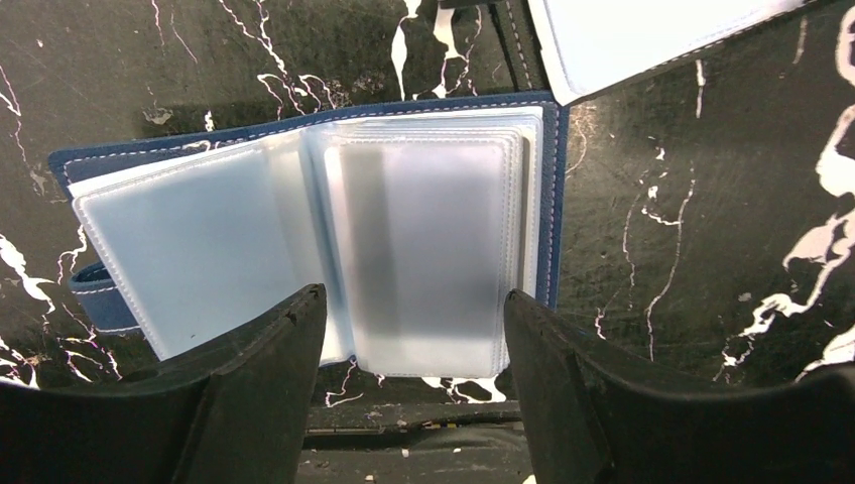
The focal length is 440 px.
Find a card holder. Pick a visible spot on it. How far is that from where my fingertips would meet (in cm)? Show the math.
Where the fingertips would meet: pixel (412, 298), depth ≈ 14.9 cm
Card holder: pixel (375, 202), depth ≈ 13.7 cm
Ahead = object depth − fingertip depth = 13.7 − 14.9 = -1.2 cm
Right of the fingertips ≈ -1.1 cm
Down from the fingertips ≈ -3.2 cm
Straight-line distance = √(ahead² + right² + down²) = √((-1.2)² + (-1.1)² + (-3.2)²) = 3.6 cm
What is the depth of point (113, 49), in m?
0.132
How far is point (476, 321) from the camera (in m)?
0.156
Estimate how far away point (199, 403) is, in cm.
6.5
